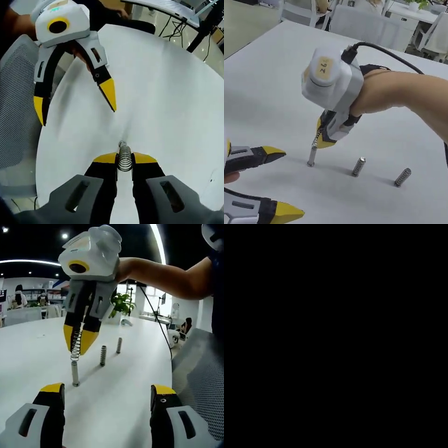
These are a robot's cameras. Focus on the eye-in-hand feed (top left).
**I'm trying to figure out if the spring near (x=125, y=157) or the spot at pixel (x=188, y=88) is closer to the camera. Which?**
The spring near (x=125, y=157)

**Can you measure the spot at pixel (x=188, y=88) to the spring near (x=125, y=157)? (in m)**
About 0.277 m

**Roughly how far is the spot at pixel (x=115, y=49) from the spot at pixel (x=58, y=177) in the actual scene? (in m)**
About 0.387 m

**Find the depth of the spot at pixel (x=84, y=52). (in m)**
About 0.119 m

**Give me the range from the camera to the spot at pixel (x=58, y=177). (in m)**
About 0.179 m

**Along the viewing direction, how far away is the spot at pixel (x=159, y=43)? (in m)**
About 0.268 m

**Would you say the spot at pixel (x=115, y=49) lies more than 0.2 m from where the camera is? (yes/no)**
Yes

